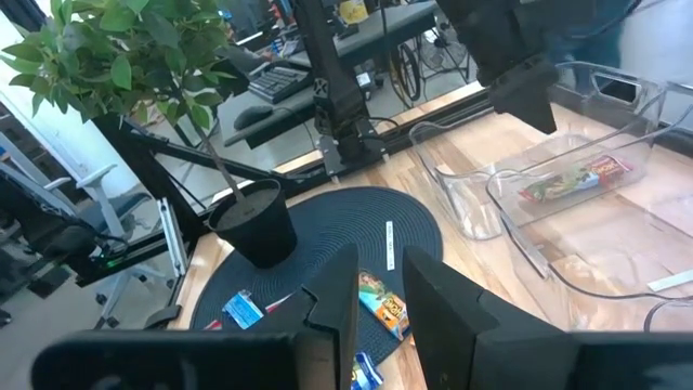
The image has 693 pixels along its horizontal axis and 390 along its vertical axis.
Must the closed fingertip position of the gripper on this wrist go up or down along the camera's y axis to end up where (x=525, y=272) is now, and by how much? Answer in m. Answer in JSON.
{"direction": "down", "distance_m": 0.063}

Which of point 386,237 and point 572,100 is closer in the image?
point 386,237

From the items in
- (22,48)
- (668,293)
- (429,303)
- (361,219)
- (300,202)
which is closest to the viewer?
(429,303)

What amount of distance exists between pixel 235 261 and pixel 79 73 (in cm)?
34.5

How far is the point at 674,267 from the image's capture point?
1.051ft

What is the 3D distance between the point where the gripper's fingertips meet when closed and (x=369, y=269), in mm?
363

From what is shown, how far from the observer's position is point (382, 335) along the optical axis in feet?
1.23

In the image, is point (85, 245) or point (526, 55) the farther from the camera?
point (85, 245)

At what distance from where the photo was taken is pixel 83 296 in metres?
2.53

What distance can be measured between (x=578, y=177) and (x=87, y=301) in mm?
3030

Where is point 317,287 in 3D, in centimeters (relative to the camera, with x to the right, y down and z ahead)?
(-0.7, 1.9, 7.5)

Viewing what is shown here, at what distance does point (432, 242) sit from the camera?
45.9cm

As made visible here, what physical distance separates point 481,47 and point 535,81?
74mm

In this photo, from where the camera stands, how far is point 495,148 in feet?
1.90

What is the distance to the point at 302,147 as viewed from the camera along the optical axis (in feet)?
3.59

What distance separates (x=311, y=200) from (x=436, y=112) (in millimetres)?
324

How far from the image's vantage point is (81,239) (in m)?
0.69

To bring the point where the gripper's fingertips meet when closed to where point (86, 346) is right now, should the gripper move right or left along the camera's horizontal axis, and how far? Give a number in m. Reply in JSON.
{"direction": "left", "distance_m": 0.037}

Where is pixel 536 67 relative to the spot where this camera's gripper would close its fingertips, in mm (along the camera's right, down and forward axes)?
(144, -124, 178)

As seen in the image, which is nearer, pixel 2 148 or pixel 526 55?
pixel 526 55

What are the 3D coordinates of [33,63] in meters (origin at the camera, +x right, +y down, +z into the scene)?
(-0.317, -0.134, 0.350)

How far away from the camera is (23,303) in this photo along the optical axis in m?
2.81

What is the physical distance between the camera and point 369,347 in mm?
369

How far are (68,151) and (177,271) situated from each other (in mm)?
3519

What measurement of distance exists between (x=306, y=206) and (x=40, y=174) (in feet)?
12.62

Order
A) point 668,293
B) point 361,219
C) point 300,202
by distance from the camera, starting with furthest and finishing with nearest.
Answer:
point 300,202 > point 361,219 > point 668,293

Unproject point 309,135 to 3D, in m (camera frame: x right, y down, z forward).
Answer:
(-0.123, -0.189, 1.097)
